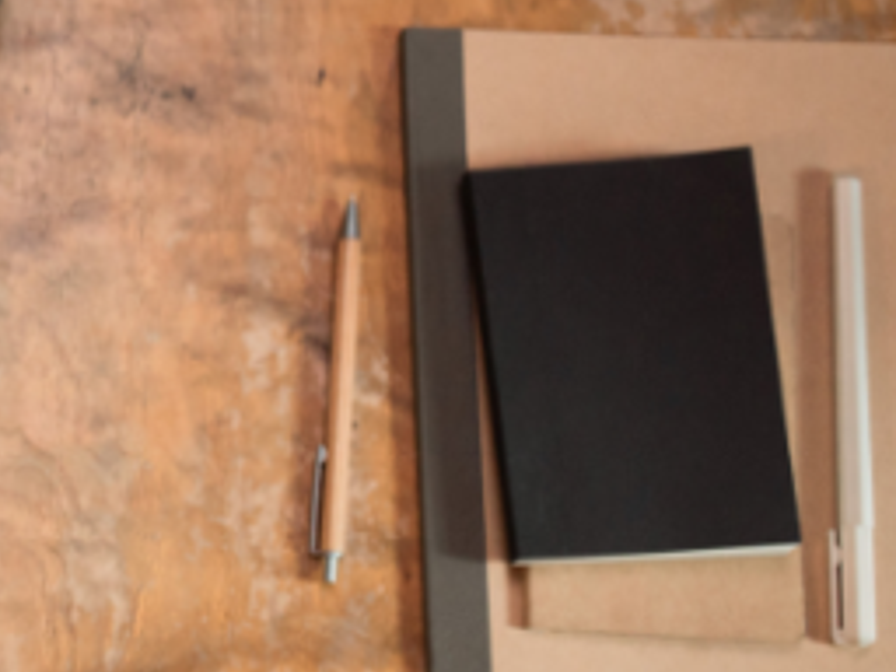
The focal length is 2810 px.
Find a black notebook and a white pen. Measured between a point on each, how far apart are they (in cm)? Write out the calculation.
Black notebook: pixel (631, 358), depth ~ 96.6 cm
White pen: pixel (852, 425), depth ~ 96.8 cm
Gap in the image plane ~ 8.0 cm
Depth gap = 96.8 - 96.6 = 0.2 cm
Straight-line distance = sqrt(gap in the image plane**2 + depth gap**2) = sqrt(8.0**2 + 0.2**2) = 8.0 cm
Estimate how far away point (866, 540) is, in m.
0.964
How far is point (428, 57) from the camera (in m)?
1.001
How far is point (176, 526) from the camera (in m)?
0.965
